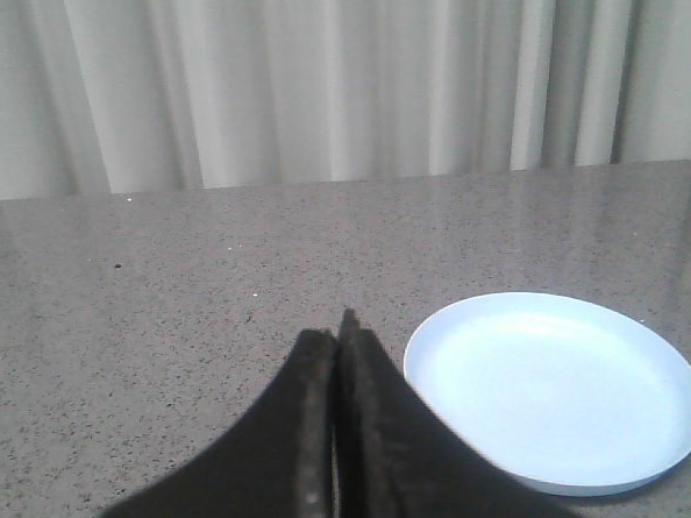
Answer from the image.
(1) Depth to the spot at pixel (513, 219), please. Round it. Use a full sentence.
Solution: The range from the camera to the spot at pixel (513, 219) is 63 centimetres.
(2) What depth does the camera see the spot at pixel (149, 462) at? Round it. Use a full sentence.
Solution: The distance between the lens and the spot at pixel (149, 462) is 36 centimetres.
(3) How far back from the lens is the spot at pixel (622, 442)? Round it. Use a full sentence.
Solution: Along the camera's viewing axis, the spot at pixel (622, 442) is 35 centimetres out.
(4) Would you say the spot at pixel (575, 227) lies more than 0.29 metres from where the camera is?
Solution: yes
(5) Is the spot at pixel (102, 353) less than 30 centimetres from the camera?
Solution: no
